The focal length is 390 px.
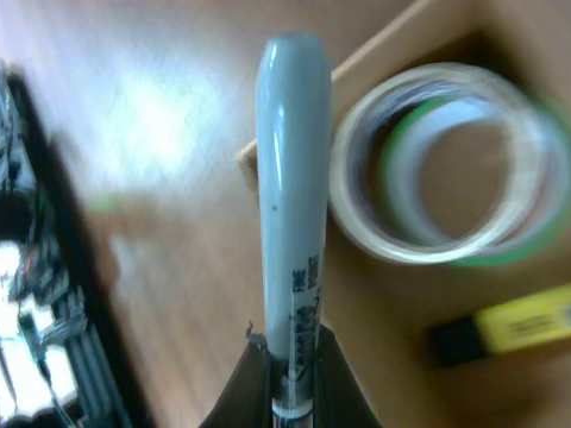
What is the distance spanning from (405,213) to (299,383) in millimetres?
142

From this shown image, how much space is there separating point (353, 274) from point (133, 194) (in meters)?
0.25

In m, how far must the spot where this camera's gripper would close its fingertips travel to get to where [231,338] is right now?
0.24

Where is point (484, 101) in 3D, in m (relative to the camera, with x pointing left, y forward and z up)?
(-0.088, 0.167, 0.049)

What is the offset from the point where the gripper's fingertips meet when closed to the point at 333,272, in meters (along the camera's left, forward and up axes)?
(-0.024, 0.115, 0.003)

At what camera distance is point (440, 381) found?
240mm

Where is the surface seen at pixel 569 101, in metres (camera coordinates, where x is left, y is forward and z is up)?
(-0.116, 0.153, 0.046)

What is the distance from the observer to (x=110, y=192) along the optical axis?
1.321 ft

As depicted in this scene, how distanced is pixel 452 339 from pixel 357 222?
98mm

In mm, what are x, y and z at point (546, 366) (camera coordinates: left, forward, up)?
(-148, 213, -87)

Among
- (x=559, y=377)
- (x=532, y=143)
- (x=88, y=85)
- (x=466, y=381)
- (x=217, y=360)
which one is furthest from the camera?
(x=88, y=85)

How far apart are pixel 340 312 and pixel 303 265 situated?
133mm

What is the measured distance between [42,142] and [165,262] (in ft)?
0.79

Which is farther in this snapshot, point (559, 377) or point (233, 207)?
point (233, 207)

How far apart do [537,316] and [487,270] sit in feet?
0.12

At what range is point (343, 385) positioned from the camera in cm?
6.7

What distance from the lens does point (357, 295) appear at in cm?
22.3

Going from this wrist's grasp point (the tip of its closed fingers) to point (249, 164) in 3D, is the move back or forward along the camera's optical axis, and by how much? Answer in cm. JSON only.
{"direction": "forward", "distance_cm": 10.3}

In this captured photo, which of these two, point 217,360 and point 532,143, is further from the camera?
point 217,360

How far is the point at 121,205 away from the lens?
0.39 metres

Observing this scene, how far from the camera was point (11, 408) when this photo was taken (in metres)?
0.48

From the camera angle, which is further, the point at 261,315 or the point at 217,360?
the point at 217,360

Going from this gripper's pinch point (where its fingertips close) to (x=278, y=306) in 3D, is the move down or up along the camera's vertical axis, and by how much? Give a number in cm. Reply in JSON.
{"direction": "up", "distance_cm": 1.8}

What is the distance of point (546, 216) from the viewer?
0.553 ft

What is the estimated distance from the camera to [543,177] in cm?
16.2

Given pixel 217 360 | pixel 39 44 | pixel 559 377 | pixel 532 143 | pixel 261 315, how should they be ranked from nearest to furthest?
pixel 532 143, pixel 559 377, pixel 261 315, pixel 217 360, pixel 39 44

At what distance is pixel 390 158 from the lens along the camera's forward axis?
20.8 centimetres
